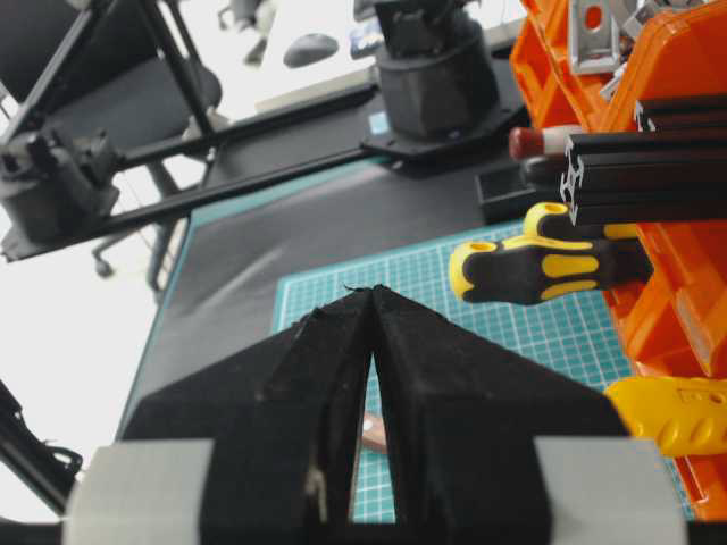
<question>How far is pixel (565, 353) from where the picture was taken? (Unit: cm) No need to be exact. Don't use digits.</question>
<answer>fifty-two centimetres</answer>
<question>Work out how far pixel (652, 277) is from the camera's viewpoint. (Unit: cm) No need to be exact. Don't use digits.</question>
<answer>twenty-nine centimetres</answer>
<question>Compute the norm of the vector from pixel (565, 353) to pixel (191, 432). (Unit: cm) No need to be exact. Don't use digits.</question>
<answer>forty-seven centimetres</answer>
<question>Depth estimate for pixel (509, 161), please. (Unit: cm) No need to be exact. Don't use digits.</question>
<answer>seventy-one centimetres</answer>
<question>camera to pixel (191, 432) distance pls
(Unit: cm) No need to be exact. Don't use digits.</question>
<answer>seven centimetres</answer>
